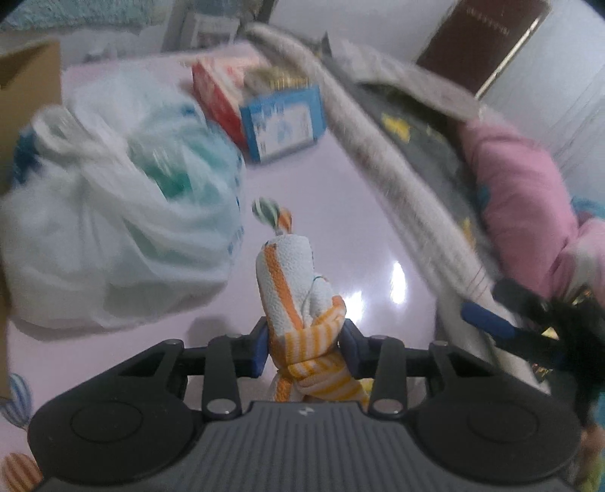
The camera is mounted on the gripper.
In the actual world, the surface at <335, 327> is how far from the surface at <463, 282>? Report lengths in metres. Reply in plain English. I'd say 0.268 m.
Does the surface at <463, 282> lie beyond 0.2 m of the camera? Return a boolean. True
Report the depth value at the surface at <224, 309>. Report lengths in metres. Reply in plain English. 0.225 m.
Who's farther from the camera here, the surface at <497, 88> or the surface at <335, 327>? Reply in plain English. The surface at <497, 88>, by depth.
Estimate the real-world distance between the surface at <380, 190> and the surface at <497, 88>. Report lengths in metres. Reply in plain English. Somewhere around 2.400 m.
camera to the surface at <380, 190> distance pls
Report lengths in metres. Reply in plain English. Depth: 0.379 m.
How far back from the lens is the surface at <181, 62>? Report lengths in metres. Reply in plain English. The surface at <181, 62> sits about 0.412 m away.
